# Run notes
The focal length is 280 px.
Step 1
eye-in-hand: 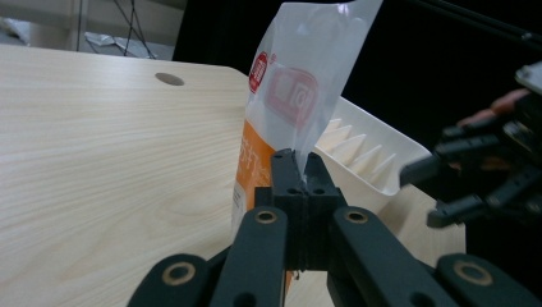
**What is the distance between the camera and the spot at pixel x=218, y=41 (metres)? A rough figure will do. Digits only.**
1.36

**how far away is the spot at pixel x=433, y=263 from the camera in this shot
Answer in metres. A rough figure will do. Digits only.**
0.34

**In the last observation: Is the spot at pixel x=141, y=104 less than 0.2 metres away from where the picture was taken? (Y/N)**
N

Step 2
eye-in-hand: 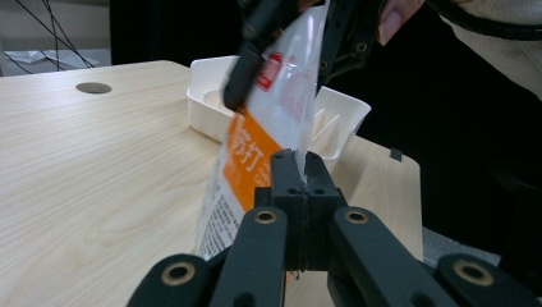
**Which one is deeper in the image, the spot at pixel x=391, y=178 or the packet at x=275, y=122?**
spot at pixel x=391, y=178

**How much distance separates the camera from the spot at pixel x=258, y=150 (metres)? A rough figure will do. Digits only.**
0.15

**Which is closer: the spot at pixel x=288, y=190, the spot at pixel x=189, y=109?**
spot at pixel x=288, y=190

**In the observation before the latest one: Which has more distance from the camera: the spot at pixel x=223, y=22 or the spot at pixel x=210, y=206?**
spot at pixel x=223, y=22

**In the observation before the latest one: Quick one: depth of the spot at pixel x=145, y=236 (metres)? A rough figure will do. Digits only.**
0.21

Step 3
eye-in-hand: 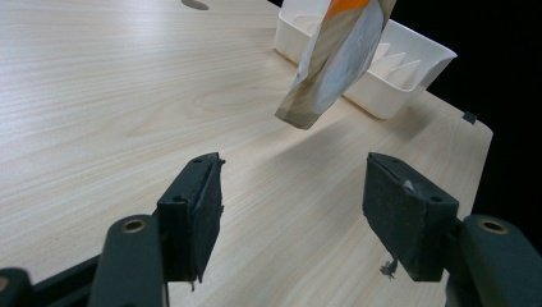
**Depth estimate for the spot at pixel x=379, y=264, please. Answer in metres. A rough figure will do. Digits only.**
0.20

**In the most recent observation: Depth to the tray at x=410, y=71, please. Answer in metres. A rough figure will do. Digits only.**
0.41

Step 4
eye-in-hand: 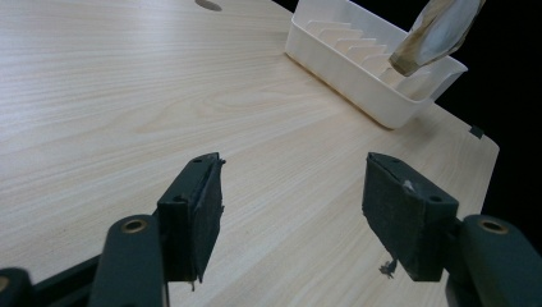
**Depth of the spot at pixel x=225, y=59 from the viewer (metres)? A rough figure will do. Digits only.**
0.37

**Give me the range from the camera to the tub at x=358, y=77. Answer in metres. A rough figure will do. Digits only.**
0.36

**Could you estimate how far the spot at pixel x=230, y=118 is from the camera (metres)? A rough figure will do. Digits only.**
0.27

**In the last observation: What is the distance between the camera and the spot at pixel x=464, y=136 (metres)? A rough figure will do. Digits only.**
0.46

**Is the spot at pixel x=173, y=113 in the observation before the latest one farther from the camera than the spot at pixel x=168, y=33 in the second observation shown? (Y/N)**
N

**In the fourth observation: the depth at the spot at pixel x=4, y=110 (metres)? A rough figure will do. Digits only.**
0.19

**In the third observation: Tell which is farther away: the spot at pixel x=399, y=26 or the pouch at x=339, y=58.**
spot at pixel x=399, y=26

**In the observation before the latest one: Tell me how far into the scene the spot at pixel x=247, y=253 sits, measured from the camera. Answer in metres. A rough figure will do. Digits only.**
0.18

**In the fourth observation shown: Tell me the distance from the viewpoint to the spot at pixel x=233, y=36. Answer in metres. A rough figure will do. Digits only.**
0.43

